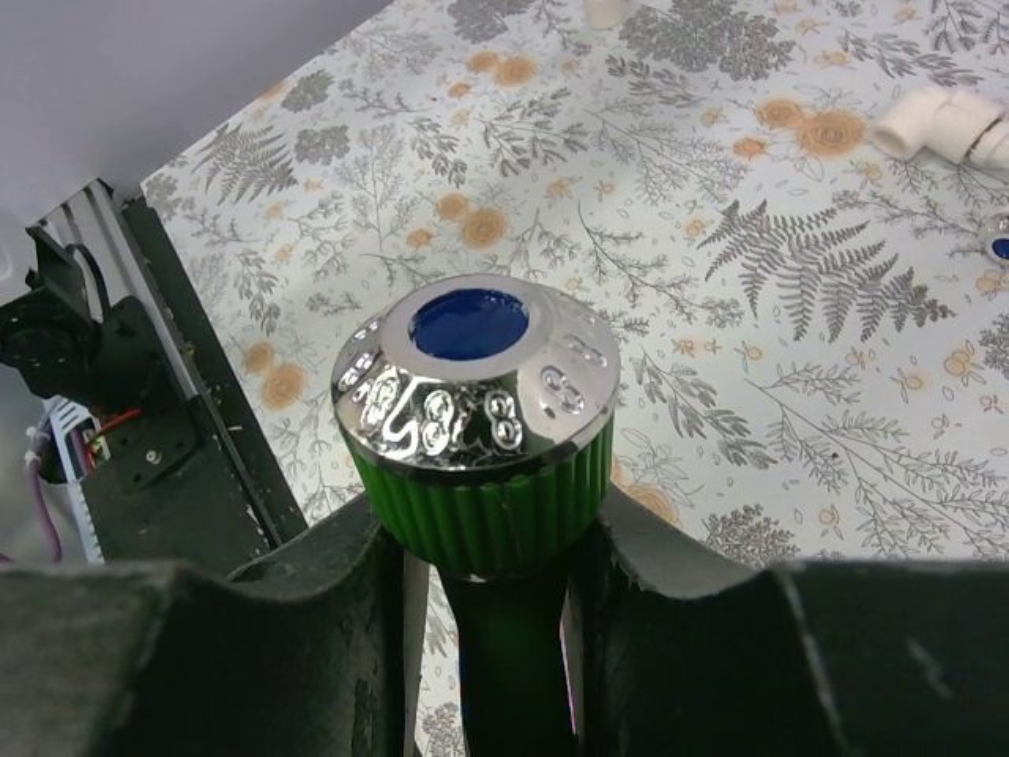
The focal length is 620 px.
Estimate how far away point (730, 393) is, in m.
0.382
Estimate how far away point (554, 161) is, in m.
0.507
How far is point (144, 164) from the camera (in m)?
0.705
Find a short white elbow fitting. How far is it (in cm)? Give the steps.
Position in the image: (957, 125)
Edges: (938, 153), (943, 90)
Apparent size = √((943 - 938)² + (153 - 90)²) = 63 px
Actual size ≈ 3.8 cm
Distance from the camera = focal length × actual size / apparent size = 620 × 3.8 / 63 = 37.4 cm
